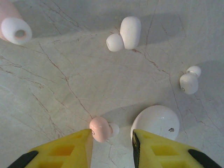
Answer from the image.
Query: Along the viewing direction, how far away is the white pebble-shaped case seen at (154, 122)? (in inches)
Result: approx. 4.6 inches
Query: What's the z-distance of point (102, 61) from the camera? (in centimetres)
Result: approx. 10.2 centimetres
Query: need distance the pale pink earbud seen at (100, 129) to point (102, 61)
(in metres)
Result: approx. 0.052 metres
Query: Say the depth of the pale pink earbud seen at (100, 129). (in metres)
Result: approx. 0.107 metres
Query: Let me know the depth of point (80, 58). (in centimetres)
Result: approx. 9.6 centimetres
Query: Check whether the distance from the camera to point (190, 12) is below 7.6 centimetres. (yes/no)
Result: no
